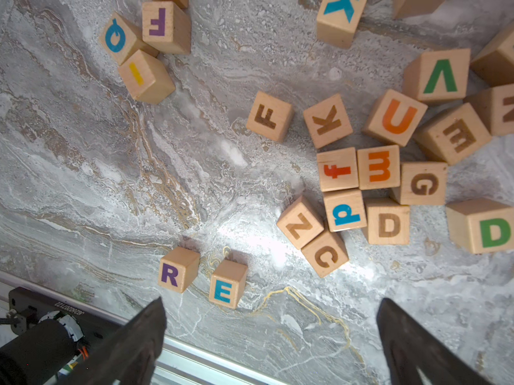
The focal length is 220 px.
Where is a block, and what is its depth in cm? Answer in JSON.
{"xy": [483, 229], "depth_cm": 15.8}
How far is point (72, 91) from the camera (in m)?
0.242
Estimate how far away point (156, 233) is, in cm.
25.1
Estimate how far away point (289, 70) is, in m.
0.193
